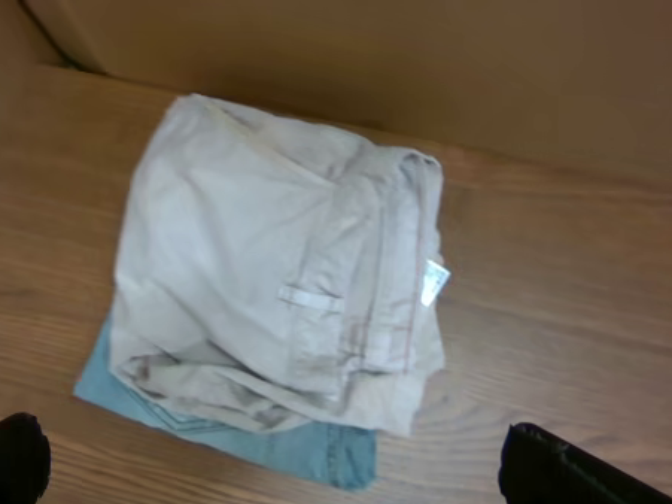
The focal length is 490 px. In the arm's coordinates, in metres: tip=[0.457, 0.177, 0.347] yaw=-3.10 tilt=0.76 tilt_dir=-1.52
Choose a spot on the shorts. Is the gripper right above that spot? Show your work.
Shorts: pixel (273, 284)
Where the gripper would land: (277, 428)
Gap right in the picture ≈ -0.003 m
Gap up in the picture ≈ 0.113 m
Picture right, in the arm's axes = (cos(yaw), sin(yaw)) = (cos(-3.10), sin(-3.10)) = (-0.999, -0.042)
Picture up, in the arm's axes = (-sin(yaw), cos(yaw)) = (0.042, -0.999)
Move = gap right · picture right + gap up · picture up = -0.003 · (-0.999, -0.042) + 0.113 · (0.042, -0.999) = (0.008, -0.113) m
Goal = tip + move = (0.457, 0.177) + (0.008, -0.113) = (0.465, 0.064) m
Length of the move = √(0.008² + (-0.113)²) = 0.113 m
Lined up (within 0.02 m)? 0.113 ≥ 0.02, so no
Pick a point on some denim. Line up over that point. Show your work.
Denim: pixel (245, 430)
Where the gripper would land: (277, 428)
Gap right in the picture ≈ -0.025 m
Gap up in the picture ≈ -0.002 m
Picture right, in the arm's axes = (cos(yaw), sin(yaw)) = (cos(-3.10), sin(-3.10)) = (-0.999, -0.042)
Picture up, in the arm's axes = (-sin(yaw), cos(yaw)) = (0.042, -0.999)
Move = gap right · picture right + gap up · picture up = -0.025 · (-0.999, -0.042) + (-0.002) · (0.042, -0.999) = (0.025, 0.003) m
Goal = tip + move = (0.457, 0.177) + (0.025, 0.003) = (0.482, 0.180) m
Length of the move = √(0.025² + 0.003²) = 0.025 m
Lined up before moving (within 0.02 m)? 0.025 ≥ 0.02, so no
